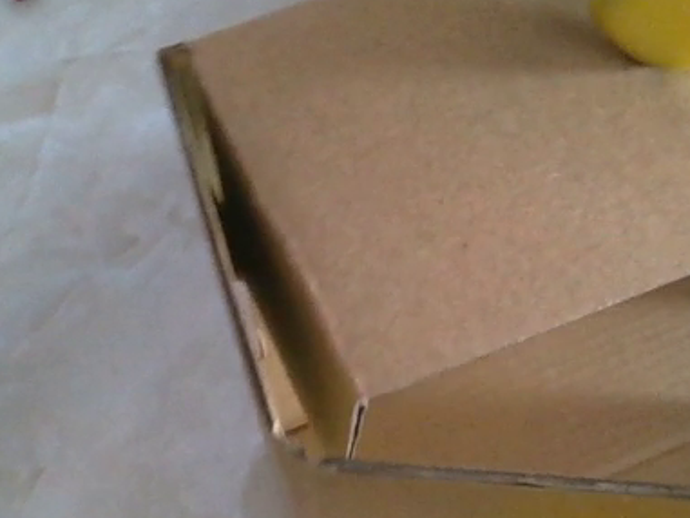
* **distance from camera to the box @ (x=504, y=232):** 78 millimetres.
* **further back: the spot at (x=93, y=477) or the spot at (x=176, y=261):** The spot at (x=176, y=261).
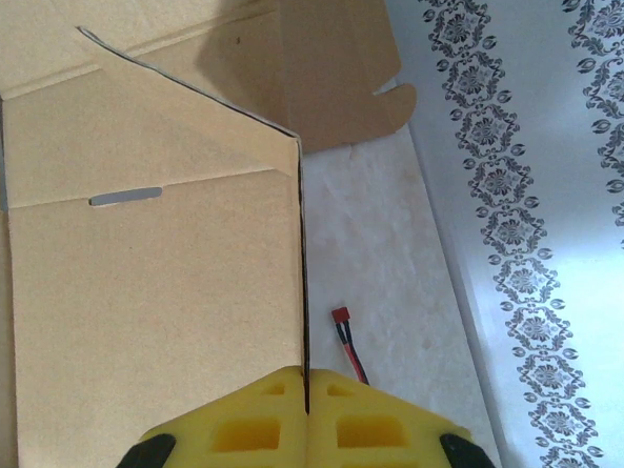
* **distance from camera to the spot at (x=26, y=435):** 182 millimetres.
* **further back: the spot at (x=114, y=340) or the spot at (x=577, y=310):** The spot at (x=577, y=310).
